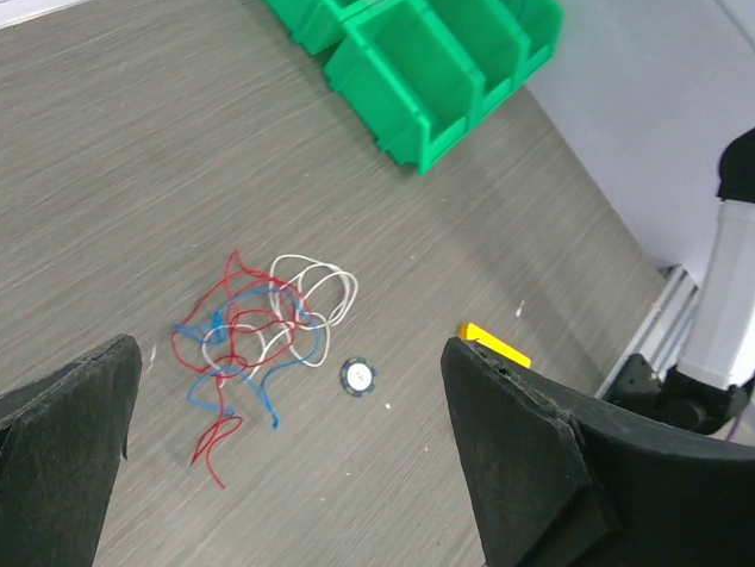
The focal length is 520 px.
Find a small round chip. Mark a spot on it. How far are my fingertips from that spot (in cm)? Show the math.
Where the fingertips would meet: pixel (297, 346), depth ≈ 14.9 cm
Small round chip: pixel (355, 371), depth ≈ 52.5 cm
Forward = object depth - fingertip depth = 52.5 - 14.9 = 37.6 cm
Right of the fingertips ≈ 5.1 cm
Down from the fingertips ≈ 7.2 cm
Straight-line distance = √(forward² + right² + down²) = √(37.6² + 5.1² + 7.2²) = 38.6 cm
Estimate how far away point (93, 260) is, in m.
0.452
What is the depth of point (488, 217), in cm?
66.6
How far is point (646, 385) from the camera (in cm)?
68.1
